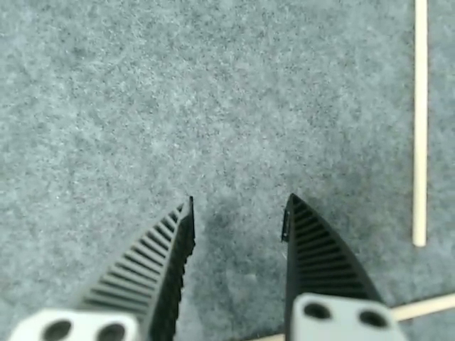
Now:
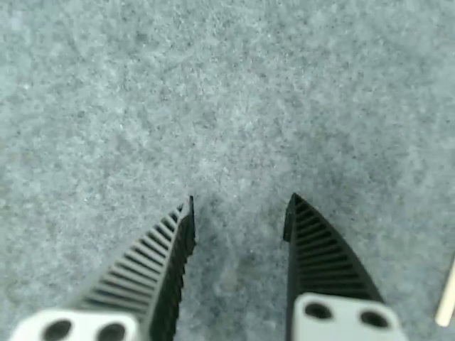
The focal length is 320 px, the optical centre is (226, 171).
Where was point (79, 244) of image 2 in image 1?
[60, 238]
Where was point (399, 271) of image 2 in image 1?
[362, 203]
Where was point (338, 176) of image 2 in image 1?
[280, 130]
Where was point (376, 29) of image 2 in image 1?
out of view
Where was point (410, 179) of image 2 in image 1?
[348, 118]
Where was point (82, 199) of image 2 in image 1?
[54, 197]
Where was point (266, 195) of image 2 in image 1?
[219, 159]
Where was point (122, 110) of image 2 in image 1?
[75, 114]
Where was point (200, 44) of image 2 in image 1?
[131, 46]
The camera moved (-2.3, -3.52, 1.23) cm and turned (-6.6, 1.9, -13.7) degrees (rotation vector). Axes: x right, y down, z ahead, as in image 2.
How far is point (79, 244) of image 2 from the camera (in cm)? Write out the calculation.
Same point in image 1: (60, 238)
Lens distortion: small
Corrected for the turn = (60, 238) rotated by (6.6, -1.9, 13.7) degrees = (41, 159)
Parallax in y = 159 - 244 = -85 px
Pixels from centre = 159 - 171 = -12 px
Depth = (focal length * move down - pixels from centre * move ahead) / parallax = (320 * (-3.52) - (-12) * 1.23) / (-85) = (-1126.4 - (-14.76)) / (-85) = -1111.64 / (-85) = 13.1 cm
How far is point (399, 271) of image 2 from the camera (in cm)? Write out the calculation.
Same point in image 1: (362, 203)
Lens distortion: small
Corrected for the turn = (362, 203) rotated by (6.6, -1.9, 13.7) degrees = (342, 195)
Parallax in y = 195 - 271 = -76 px
Pixels from centre = 195 - 171 = 24 px
Depth = (focal length * move down - pixels from centre * move ahead) / parallax = (320 * (-3.52) - 24 * 1.23) / (-76) = (-1126.4 - 29.52) / (-76) = -1155.92 / (-76) = 15.2 cm
